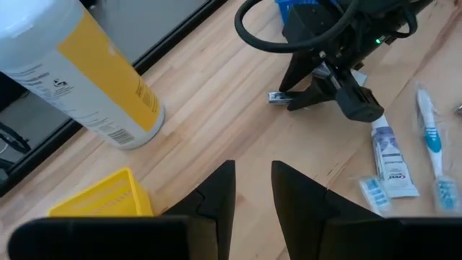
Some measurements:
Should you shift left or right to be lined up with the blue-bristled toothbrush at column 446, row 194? right
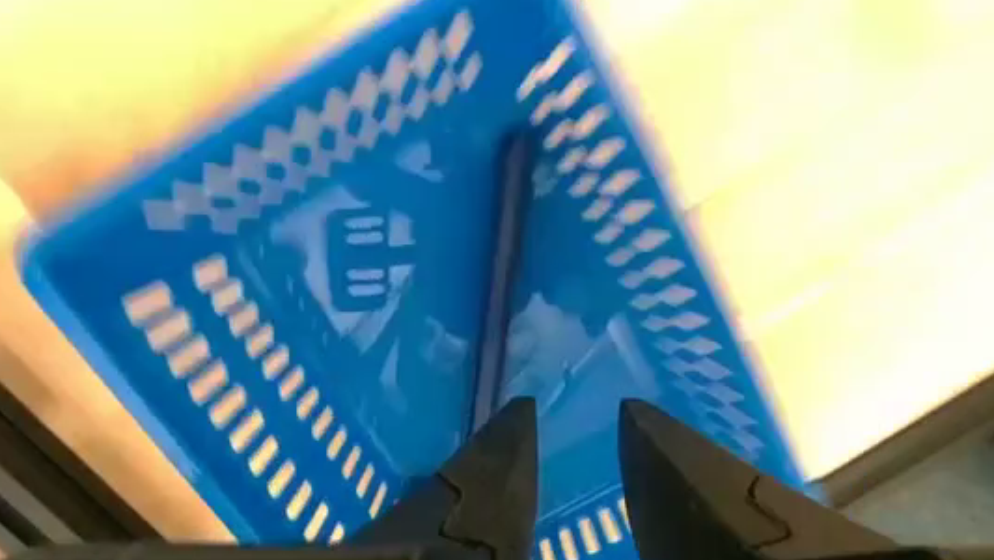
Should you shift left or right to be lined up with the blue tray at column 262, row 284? left
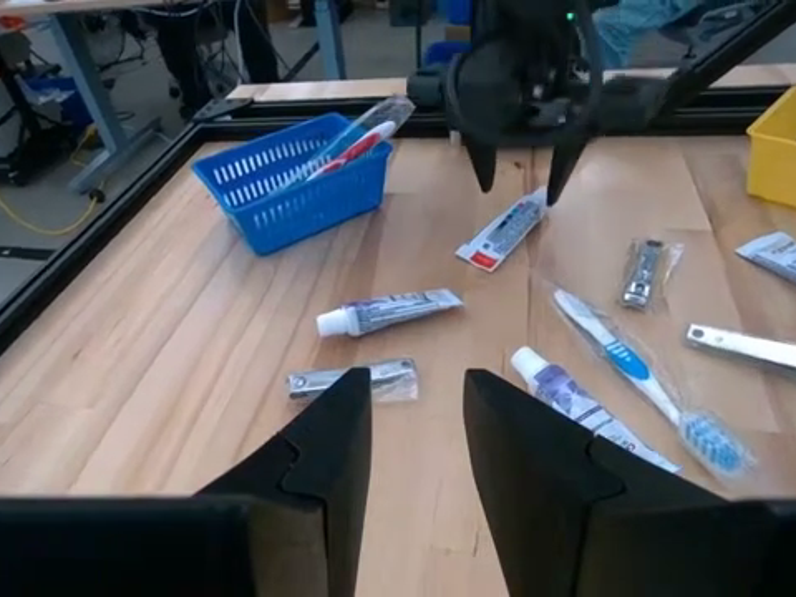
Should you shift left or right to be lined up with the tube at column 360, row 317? left
